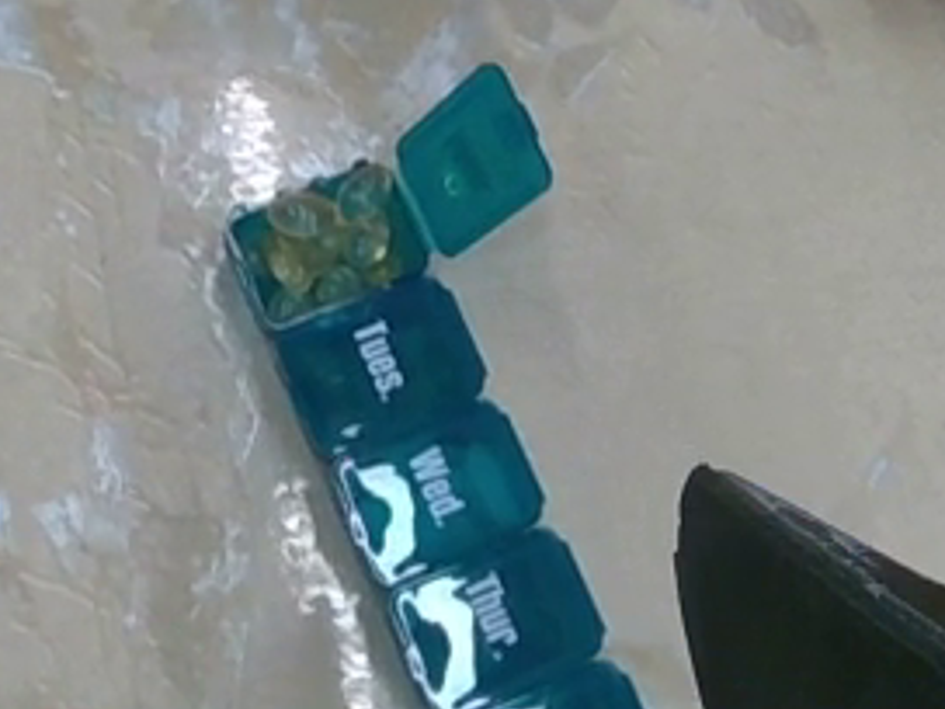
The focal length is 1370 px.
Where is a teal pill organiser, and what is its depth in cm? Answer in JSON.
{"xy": [508, 648], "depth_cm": 27.2}
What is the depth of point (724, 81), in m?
0.333
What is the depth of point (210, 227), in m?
0.311
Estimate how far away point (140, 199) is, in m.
0.311
